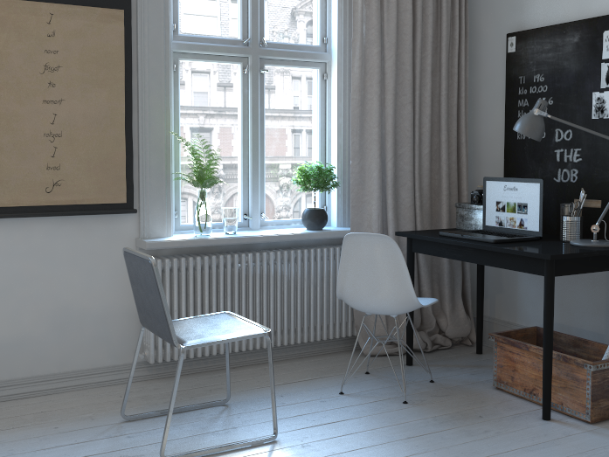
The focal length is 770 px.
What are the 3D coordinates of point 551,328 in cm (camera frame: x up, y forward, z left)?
(-45, 346, -111)

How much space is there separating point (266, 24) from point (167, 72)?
74 cm

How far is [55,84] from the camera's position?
3.80 meters

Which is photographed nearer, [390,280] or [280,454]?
[280,454]

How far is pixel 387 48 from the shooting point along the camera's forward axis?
4.46 m

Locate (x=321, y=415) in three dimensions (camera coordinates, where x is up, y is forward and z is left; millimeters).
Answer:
(-855, 3580, -81)

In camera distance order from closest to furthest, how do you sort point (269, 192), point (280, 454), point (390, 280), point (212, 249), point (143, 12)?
point (280, 454)
point (390, 280)
point (143, 12)
point (212, 249)
point (269, 192)

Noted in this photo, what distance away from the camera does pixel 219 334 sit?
10.6 feet

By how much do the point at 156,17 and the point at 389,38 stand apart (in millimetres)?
1334

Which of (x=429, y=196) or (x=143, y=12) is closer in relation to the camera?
(x=143, y=12)

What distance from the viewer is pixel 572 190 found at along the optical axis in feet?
13.6

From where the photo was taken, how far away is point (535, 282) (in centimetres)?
450

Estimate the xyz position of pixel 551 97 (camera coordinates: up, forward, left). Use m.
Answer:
(0.73, 4.24, -1.37)

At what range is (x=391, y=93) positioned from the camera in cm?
447

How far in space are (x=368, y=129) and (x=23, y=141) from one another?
6.19 ft

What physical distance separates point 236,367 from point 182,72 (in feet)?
5.49

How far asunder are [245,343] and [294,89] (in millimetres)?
1524

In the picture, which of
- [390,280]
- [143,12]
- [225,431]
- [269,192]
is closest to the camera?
[225,431]

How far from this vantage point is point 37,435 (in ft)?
11.0

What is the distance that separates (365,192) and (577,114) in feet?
4.10

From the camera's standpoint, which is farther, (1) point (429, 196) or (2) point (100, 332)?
(1) point (429, 196)

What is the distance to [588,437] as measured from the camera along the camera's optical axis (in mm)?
3296

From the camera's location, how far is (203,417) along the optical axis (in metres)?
3.56
